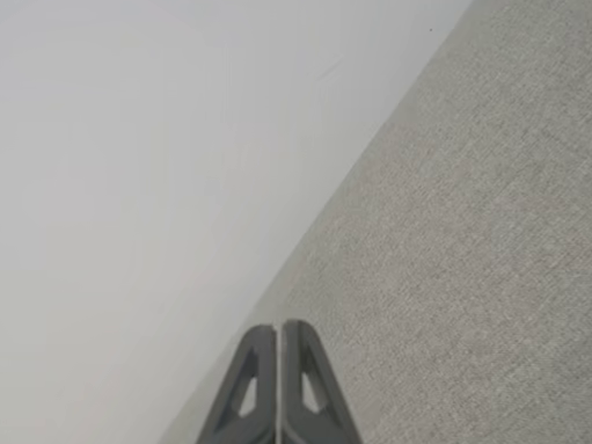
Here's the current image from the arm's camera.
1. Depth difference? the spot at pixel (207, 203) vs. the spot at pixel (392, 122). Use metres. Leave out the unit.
0.236
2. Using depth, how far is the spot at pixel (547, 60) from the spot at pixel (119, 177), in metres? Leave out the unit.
0.464
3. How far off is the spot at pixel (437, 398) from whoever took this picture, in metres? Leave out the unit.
0.236
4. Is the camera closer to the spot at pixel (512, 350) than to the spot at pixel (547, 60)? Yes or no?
yes
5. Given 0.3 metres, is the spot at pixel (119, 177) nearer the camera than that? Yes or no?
no
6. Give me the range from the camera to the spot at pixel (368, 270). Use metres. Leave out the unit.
0.330
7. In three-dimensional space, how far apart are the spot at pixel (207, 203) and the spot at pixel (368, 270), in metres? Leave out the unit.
0.351
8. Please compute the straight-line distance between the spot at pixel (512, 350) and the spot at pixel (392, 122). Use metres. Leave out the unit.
0.230
